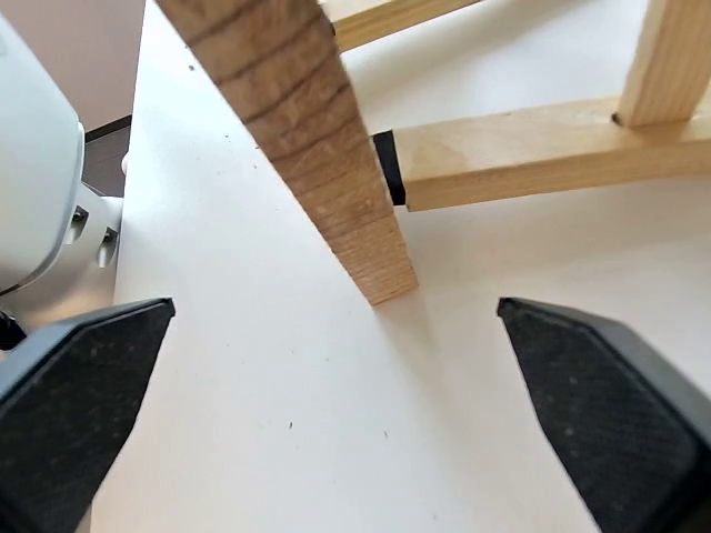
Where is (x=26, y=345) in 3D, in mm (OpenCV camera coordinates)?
(-59, 11, 62)

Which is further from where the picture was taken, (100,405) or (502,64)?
(502,64)

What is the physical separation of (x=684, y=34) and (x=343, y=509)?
19.6 cm

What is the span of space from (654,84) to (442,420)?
144 mm

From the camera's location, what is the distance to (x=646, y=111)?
126mm

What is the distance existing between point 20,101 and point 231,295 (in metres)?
0.139

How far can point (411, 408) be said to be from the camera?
133 mm

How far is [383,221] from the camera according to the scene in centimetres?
10.4

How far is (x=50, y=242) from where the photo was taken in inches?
6.48

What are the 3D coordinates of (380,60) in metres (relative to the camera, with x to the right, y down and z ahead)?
(0.025, -0.156, 0.232)

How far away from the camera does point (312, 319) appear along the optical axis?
0.161 metres

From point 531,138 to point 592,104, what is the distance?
3.0cm

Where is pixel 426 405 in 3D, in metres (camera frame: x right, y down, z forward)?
(0.032, 0.047, 0.132)

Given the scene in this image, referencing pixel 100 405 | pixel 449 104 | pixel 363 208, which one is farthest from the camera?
pixel 449 104

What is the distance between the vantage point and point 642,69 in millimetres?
116

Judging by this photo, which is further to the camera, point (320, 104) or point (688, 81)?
point (688, 81)

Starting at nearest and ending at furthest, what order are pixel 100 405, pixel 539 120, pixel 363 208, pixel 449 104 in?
pixel 100 405, pixel 363 208, pixel 539 120, pixel 449 104

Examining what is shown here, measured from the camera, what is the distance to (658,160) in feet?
0.434

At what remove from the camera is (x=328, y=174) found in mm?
84

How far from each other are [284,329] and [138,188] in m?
0.166

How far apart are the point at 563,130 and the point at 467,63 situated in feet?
0.349

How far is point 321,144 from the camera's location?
0.249 ft

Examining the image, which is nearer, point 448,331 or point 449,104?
point 448,331
